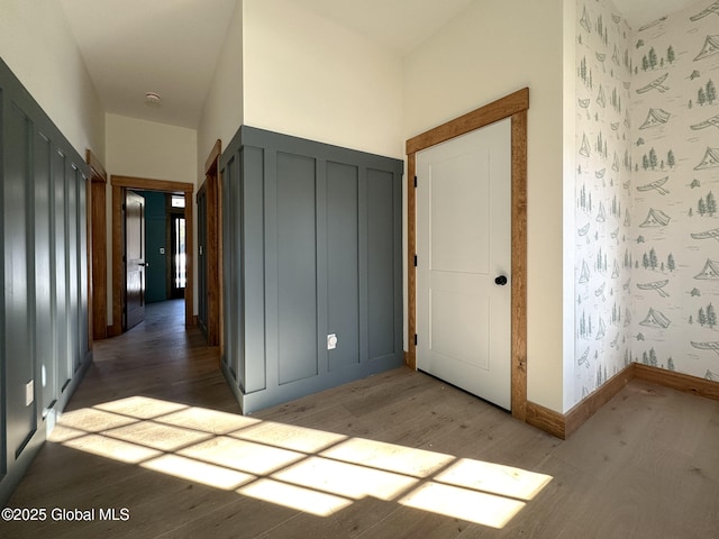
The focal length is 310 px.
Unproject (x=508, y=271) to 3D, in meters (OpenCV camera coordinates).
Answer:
(0.99, 0.01, 2.07)

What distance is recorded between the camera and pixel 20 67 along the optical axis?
162 centimetres

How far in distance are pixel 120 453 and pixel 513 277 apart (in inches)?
98.6

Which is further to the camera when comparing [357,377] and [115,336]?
[115,336]

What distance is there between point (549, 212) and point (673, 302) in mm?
1623

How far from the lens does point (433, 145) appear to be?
258cm

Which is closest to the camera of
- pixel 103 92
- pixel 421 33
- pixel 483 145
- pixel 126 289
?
pixel 483 145

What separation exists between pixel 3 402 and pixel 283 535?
1339 mm

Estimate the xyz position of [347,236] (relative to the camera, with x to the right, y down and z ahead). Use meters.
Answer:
(-0.10, -0.27, 2.56)

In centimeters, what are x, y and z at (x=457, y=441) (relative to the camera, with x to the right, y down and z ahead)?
(56, 99, 178)

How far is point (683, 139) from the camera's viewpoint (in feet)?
7.80

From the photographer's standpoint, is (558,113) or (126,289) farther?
(126,289)

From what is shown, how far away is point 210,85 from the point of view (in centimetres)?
335

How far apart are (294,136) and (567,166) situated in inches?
70.0

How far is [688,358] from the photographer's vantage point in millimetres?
2393

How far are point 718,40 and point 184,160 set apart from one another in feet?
18.2

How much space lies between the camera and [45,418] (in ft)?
5.88

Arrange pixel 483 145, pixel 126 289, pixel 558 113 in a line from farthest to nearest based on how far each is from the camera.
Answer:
1. pixel 126 289
2. pixel 483 145
3. pixel 558 113

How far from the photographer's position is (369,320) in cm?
271

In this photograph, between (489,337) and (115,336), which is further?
(115,336)

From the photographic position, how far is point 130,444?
69.4 inches

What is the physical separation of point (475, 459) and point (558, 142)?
1815mm

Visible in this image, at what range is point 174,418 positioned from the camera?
2.04m
